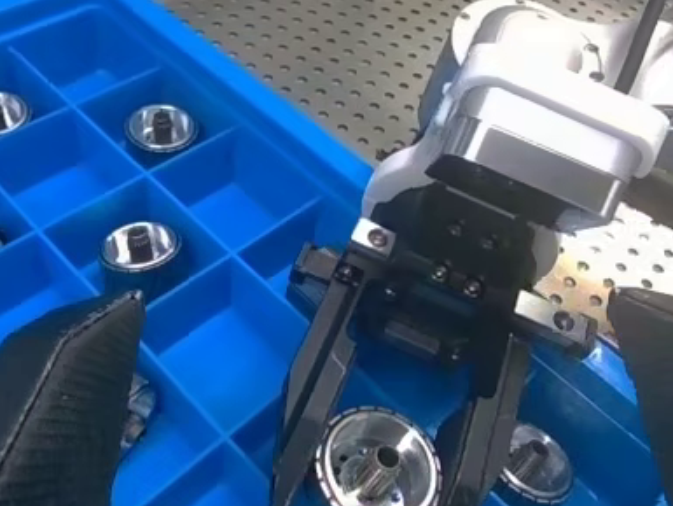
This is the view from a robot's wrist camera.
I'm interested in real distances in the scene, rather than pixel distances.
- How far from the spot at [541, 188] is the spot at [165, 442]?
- About 15.9 cm
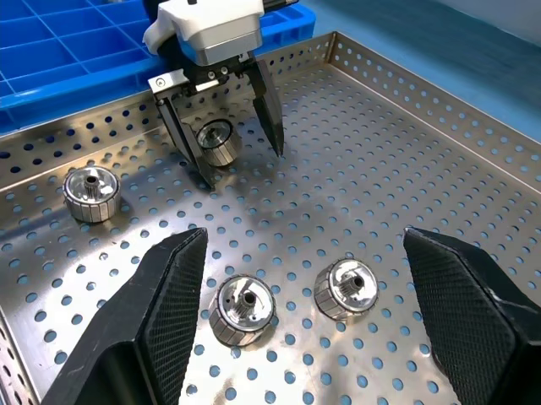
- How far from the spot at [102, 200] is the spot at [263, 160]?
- About 13.5 cm
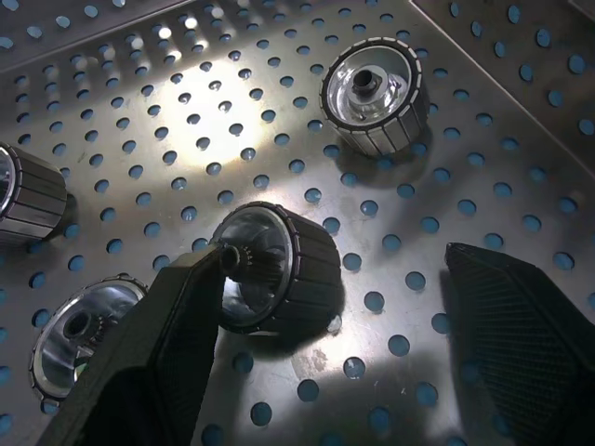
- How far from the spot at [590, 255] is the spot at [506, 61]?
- About 7.6 cm
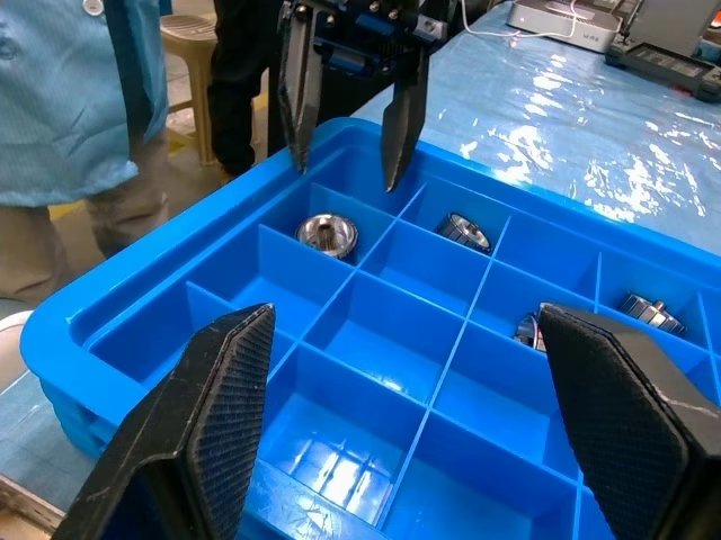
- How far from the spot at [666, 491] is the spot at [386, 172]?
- About 19.7 cm
